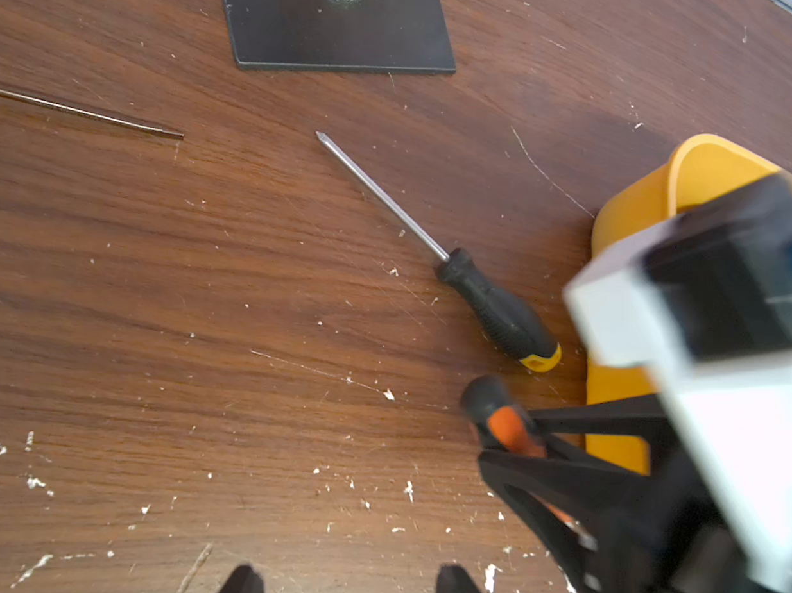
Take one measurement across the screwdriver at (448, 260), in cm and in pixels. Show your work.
Real size ≈ 18.8 cm
Edges: (318, 131), (554, 366)
Size in pixels = sqrt((554 - 318)^2 + (366 - 131)^2) = 333 px
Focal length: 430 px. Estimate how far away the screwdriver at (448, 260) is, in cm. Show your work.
Distance = focal length * real size / size in pixels = 430 * 18.8 / 333 = 24.3 cm
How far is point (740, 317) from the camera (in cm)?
9.5
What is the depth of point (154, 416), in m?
0.201
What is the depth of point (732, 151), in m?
0.269
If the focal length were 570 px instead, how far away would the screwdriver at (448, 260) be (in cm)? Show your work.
Distance = focal length * real size / size in pixels = 570 * 18.8 / 333 = 32.2 cm
